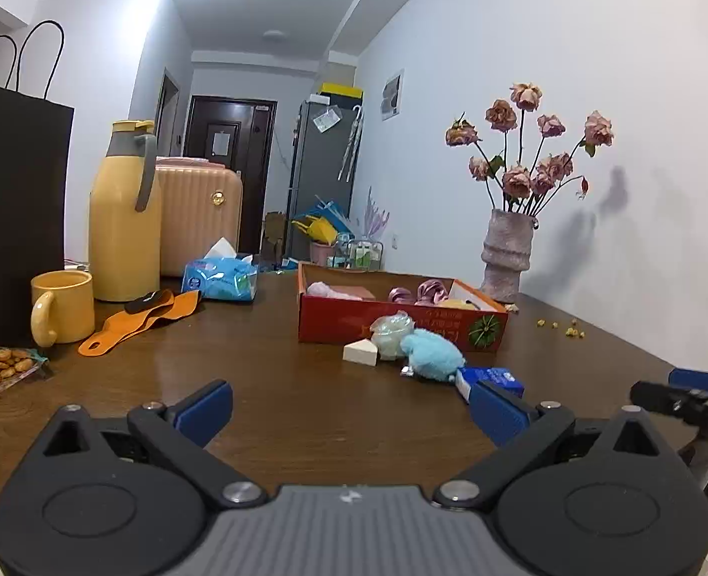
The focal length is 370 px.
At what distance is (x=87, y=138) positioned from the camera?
2196 mm

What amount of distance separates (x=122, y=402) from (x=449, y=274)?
1511 millimetres

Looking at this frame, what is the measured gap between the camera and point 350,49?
3.393m

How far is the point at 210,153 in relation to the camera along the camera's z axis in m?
4.545

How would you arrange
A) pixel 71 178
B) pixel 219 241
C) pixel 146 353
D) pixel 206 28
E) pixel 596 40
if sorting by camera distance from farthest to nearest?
pixel 206 28 → pixel 71 178 → pixel 596 40 → pixel 219 241 → pixel 146 353

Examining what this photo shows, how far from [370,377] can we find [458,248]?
1257mm

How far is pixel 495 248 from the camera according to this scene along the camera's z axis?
0.921m

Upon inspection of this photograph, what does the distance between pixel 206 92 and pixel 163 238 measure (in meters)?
4.682

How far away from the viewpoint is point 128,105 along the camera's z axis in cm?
224.2

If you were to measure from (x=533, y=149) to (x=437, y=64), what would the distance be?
1.054 m

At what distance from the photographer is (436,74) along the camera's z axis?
1803 mm

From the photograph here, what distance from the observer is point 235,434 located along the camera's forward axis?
0.981 feet

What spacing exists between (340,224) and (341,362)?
8.290ft

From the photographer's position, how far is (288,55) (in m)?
4.043

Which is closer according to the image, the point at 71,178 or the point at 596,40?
the point at 596,40

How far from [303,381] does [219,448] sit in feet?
0.490

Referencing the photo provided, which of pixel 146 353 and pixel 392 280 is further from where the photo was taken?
pixel 392 280

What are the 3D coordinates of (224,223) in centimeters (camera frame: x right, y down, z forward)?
(-26.3, -13.2, 71.9)

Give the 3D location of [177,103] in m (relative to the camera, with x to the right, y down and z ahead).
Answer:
(-2.132, -2.245, 3.766)

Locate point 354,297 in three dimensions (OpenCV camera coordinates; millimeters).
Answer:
(0, 15, 627)

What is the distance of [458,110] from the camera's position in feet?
5.207

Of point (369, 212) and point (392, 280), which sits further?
point (369, 212)

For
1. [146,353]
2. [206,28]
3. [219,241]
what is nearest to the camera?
[146,353]
